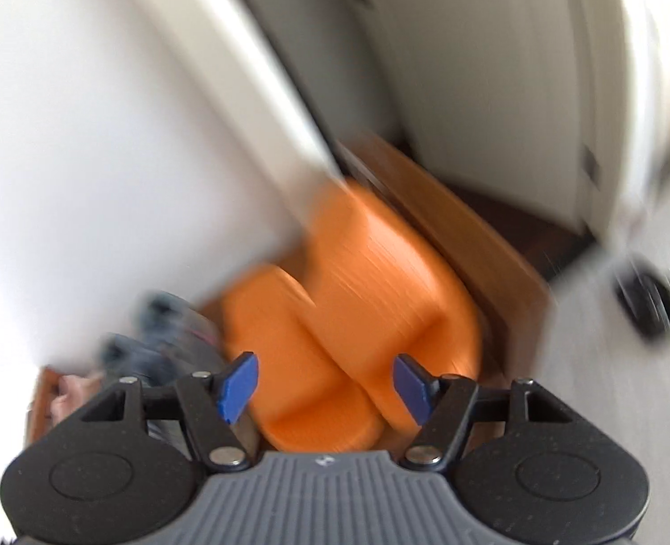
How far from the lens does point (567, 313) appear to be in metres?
0.794

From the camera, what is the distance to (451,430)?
0.204 feet

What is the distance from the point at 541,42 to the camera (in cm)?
63.2

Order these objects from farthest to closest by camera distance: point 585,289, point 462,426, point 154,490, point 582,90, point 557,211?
point 557,211, point 585,289, point 582,90, point 462,426, point 154,490

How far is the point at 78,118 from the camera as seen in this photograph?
23.7 centimetres

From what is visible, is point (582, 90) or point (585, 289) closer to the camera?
point (582, 90)

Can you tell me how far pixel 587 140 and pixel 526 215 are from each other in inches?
15.20

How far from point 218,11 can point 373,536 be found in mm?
362

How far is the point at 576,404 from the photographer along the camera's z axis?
64.2 centimetres

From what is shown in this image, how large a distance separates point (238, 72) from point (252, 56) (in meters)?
0.022

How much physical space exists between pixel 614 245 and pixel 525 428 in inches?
43.99

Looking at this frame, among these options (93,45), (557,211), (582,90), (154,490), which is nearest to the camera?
(154,490)

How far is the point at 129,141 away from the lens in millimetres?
277

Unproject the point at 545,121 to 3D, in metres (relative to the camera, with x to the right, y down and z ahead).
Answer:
(0.658, -0.476, 0.813)

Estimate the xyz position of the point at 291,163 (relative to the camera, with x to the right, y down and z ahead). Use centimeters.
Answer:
(-4.9, -12.3, 36.0)

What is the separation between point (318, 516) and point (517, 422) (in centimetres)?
4.9

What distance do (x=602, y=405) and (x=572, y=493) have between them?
2.986ft

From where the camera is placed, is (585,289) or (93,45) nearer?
(93,45)

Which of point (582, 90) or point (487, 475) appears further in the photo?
point (582, 90)

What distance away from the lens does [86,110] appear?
0.777 feet

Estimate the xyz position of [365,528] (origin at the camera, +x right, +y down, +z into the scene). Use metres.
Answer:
(0.005, 0.038, 0.039)

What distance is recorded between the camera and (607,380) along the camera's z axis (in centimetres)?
62.9

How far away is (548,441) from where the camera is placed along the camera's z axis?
0.052 metres
